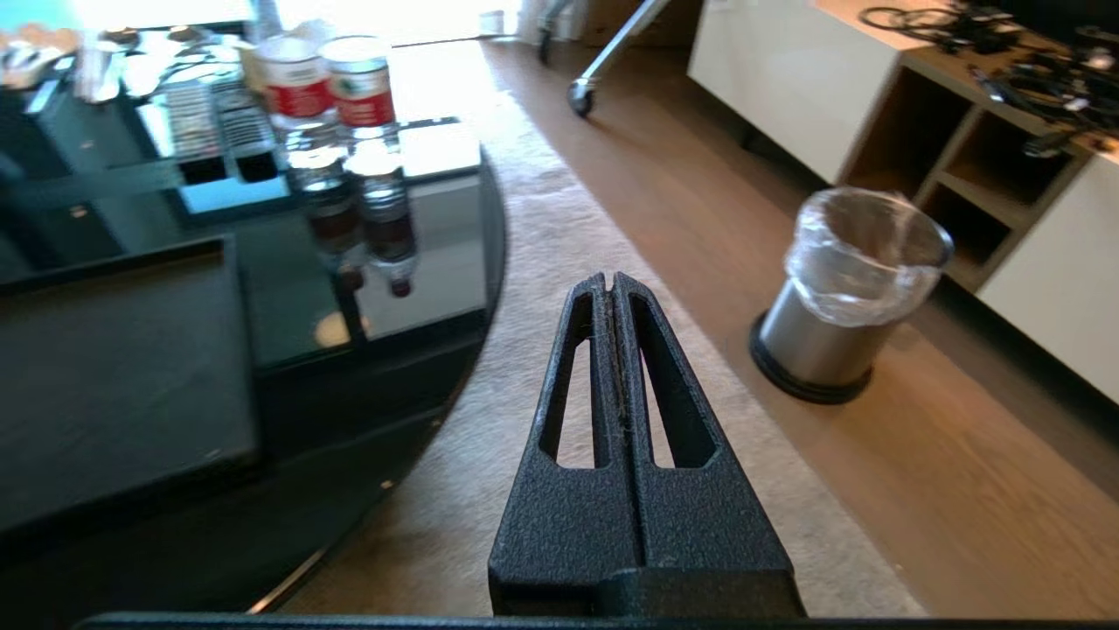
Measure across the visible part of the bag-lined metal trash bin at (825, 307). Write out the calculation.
True size ≈ 36.8 cm
Edges: (773, 383), (902, 198)
Size in pixels = √((902 - 773)² + (383 - 198)²) = 226 px
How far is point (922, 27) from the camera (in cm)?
113.8
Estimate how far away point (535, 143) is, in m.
1.544
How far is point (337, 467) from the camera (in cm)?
35.9
